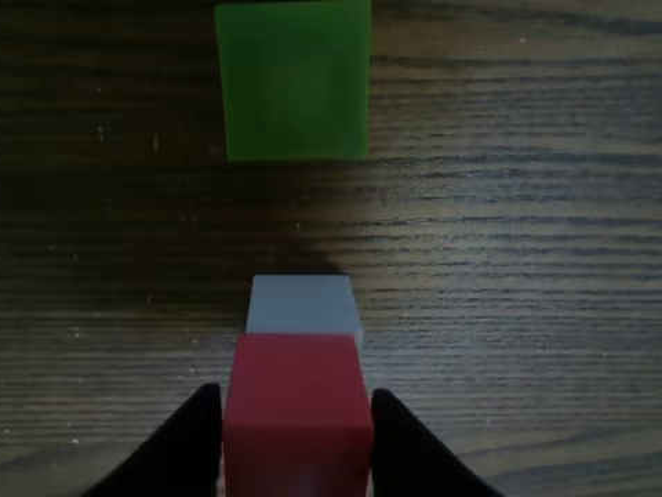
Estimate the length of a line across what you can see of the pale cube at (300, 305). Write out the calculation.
True size ≈ 2.6 cm
Edges: (250, 299), (359, 314)
Size in pixels = √((359 - 250)² + (314 - 299)²) = 110 px
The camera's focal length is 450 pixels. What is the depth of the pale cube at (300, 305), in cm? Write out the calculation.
Distance from the camera = focal length × true size / size in pixels = 450 × 2.6 / 110 = 10.6 cm
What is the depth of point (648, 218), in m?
0.116
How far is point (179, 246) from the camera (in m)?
0.117
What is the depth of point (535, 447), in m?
0.147
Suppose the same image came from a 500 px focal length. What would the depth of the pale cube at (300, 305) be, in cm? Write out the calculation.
Distance from the camera = focal length × true size / size in pixels = 500 × 2.6 / 110 = 11.8 cm
